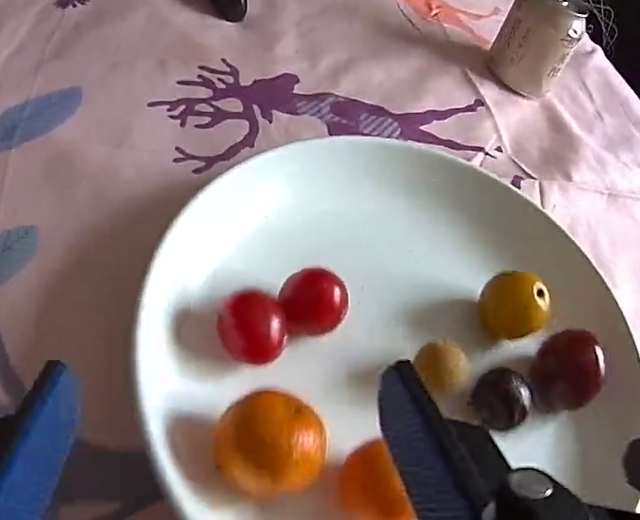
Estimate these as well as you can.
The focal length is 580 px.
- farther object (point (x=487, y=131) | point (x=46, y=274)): Point (x=487, y=131)
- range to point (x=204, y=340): 24 cm
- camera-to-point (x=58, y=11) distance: 36 cm
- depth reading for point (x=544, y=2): 40 cm
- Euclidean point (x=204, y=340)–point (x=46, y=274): 8 cm
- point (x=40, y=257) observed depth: 25 cm
